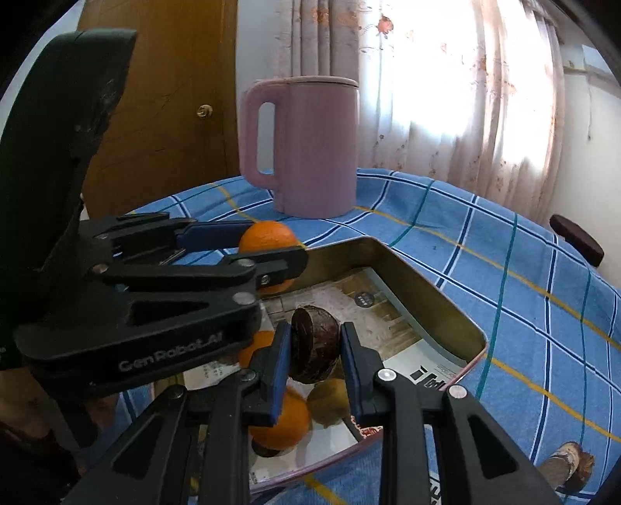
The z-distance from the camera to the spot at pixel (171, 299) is 61 mm.
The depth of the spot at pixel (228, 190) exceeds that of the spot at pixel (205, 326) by 326 mm.
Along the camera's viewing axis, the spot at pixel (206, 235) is 136 mm out.
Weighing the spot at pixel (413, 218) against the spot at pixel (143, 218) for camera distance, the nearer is the spot at pixel (143, 218).
